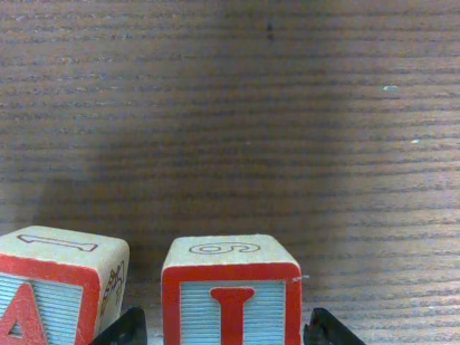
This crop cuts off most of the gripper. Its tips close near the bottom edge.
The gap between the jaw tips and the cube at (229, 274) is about 2.6 cm.
